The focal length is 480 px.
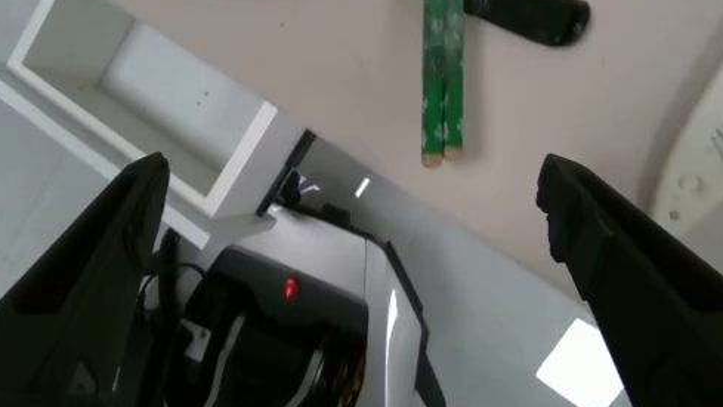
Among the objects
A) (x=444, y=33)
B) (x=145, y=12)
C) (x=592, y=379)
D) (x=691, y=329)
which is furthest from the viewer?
(x=592, y=379)

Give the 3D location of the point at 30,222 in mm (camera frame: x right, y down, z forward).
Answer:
(-833, 50, 1129)

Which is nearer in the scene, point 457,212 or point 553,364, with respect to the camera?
point 457,212

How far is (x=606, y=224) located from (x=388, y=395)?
721 millimetres

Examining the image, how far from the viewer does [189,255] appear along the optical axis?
80.8cm

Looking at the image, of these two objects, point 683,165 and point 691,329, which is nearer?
point 691,329

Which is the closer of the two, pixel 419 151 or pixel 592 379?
pixel 419 151

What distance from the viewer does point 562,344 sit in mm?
954

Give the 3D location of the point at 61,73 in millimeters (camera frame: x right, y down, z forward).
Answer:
(-394, -170, 584)

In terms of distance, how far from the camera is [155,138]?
1.955ft

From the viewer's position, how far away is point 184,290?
80.4cm

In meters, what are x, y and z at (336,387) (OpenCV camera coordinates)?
(-0.047, 0.314, 0.832)

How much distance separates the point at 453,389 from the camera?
1022mm

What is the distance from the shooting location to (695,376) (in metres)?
0.076

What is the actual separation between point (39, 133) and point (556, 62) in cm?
125.5

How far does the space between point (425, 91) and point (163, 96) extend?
57.4 cm

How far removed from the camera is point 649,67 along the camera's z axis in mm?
180

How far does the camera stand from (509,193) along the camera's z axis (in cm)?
18.7

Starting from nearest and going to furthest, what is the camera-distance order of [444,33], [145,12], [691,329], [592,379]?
[691,329]
[444,33]
[145,12]
[592,379]

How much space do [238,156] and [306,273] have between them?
1.080 ft

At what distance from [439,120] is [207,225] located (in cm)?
37.4

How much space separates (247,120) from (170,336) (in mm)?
416

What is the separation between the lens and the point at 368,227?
0.983 m
